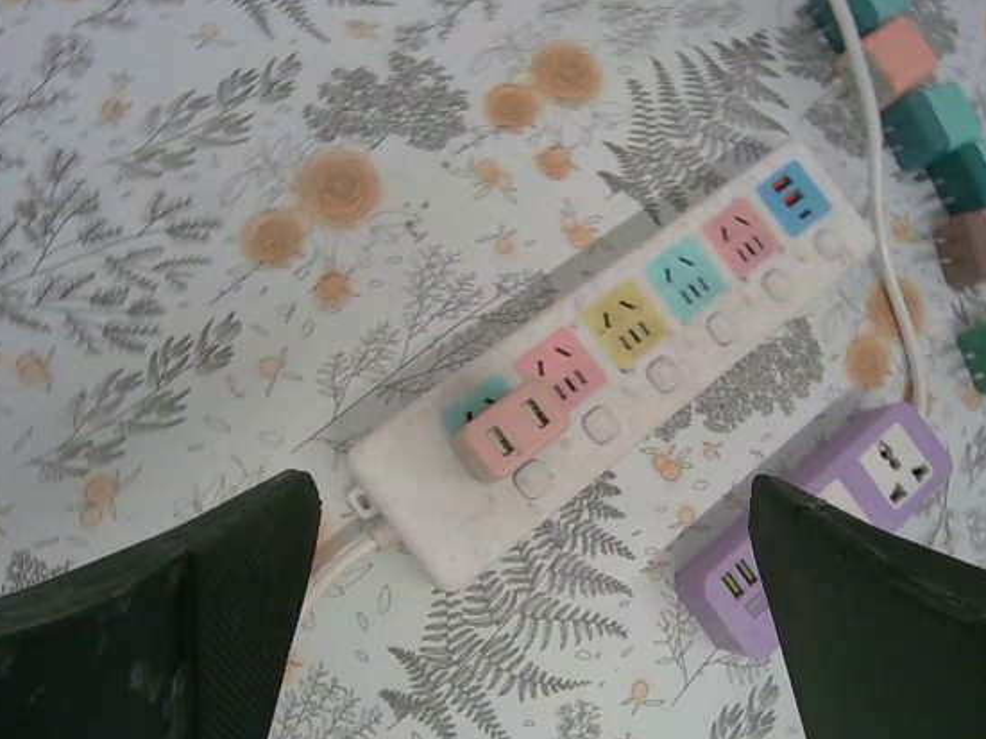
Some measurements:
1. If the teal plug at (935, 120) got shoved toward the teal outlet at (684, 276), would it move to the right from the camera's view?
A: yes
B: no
B: no
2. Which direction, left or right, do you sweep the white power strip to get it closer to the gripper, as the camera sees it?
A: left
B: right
A: left
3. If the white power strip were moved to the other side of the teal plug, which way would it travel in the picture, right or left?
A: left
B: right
B: right
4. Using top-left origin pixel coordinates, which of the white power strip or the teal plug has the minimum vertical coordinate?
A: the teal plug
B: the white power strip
A: the teal plug
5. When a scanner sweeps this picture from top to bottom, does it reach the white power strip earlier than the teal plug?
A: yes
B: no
B: no
